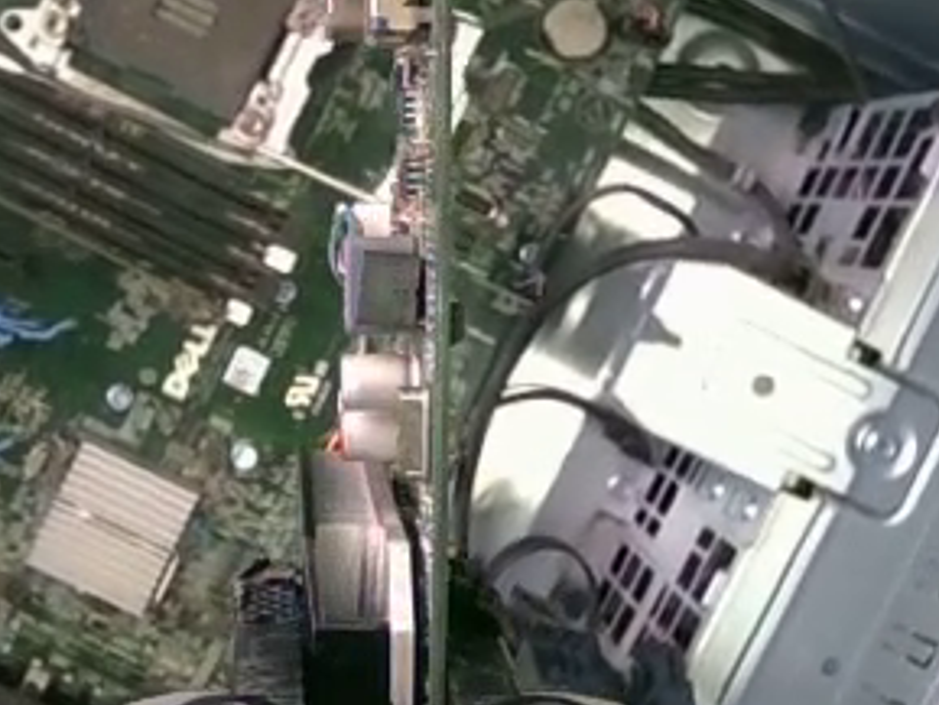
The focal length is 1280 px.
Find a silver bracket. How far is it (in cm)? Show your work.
Location: (742, 375)
Edges: (647, 326), (929, 467)
Apparent size = √((929 - 647)² + (467 - 326)²) = 315 px
Physical size ≈ 8.5 cm
Depth = focal length × physical size / apparent size = 1280 × 8.5 / 315 = 34.5 cm
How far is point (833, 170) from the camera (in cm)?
40.5
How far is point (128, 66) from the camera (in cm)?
40.5
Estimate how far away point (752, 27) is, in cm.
42.6
